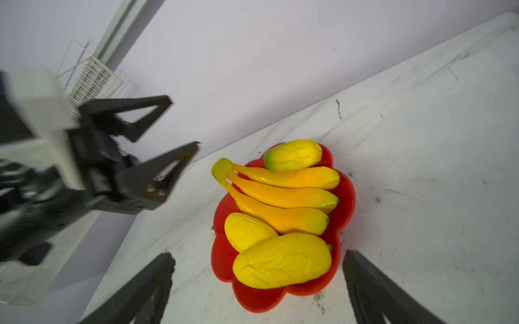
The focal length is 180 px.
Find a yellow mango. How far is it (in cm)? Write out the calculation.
Pixel: (290, 259)
Edges: (232, 270), (330, 251)
Size in the image = √((330 - 232)² + (270 - 251)²) = 100 px
Actual size ≈ 11.9 cm
Depth = focal length · actual size / size in the image = 180 · 11.9 / 100 = 21.4 cm
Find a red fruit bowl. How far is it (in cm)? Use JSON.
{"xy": [258, 300], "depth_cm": 22.4}
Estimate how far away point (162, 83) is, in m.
0.521
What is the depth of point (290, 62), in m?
0.430
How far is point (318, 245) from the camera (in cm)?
20.1
